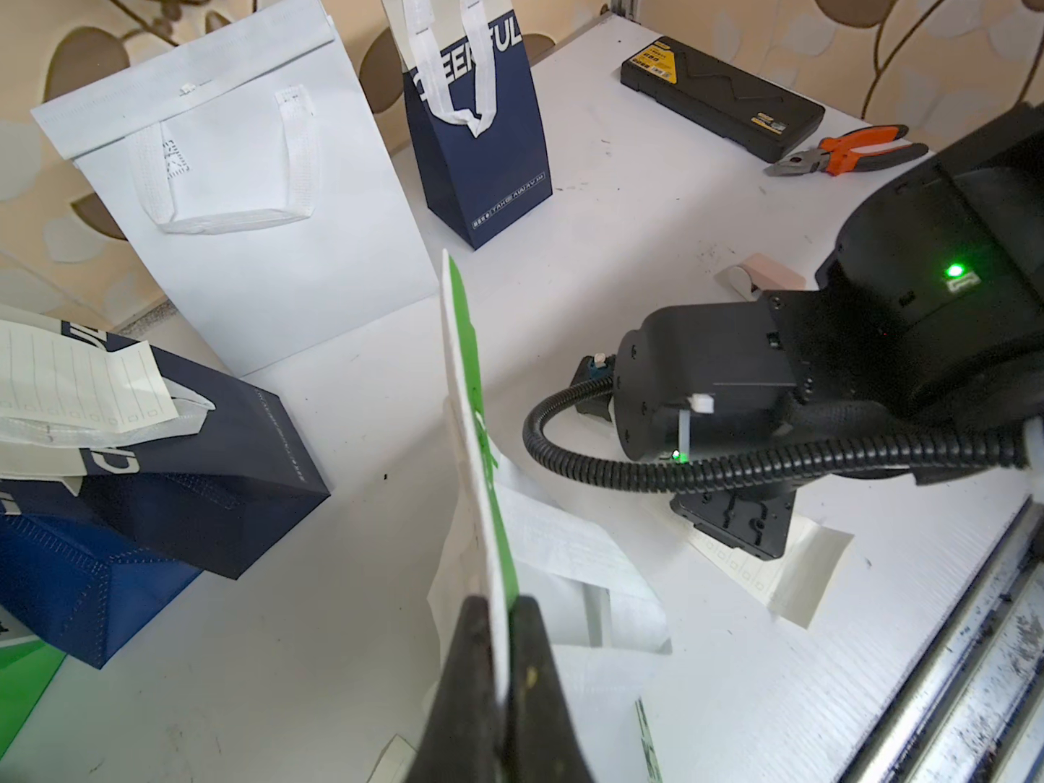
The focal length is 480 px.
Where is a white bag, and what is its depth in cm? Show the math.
Location: (225, 149)
Edge pixels: (132, 245), (380, 136)
Apparent span = sqrt((380 - 132)**2 + (245 - 136)**2) = 271 px
Actual span ~ 22.4 cm
Depth = focal length * actual span / apparent span = 480 * 22.4 / 271 = 39.7 cm
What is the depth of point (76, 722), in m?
0.358
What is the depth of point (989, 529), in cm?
34.7
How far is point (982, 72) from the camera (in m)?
0.530
